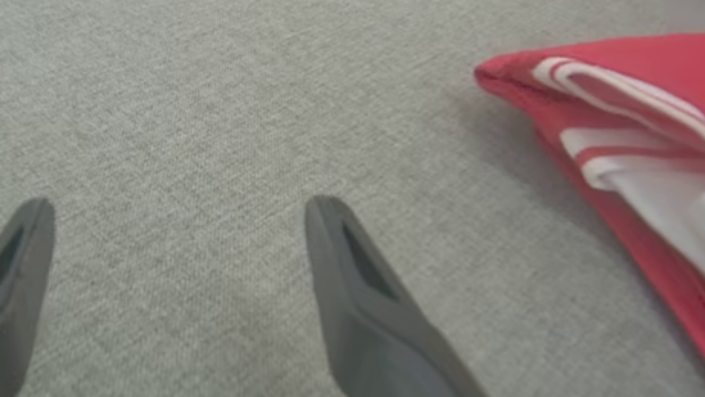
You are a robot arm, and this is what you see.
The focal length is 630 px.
**Give me the range from the camera to point (493, 352).
A: 4.1 in
B: 5.8 in**
B

**Give me the range from the camera to point (102, 210).
A: 5.7 in
B: 11.4 in**
A

**Give me the range from the camera to point (384, 31).
A: 9.5 in
B: 16.3 in**
A

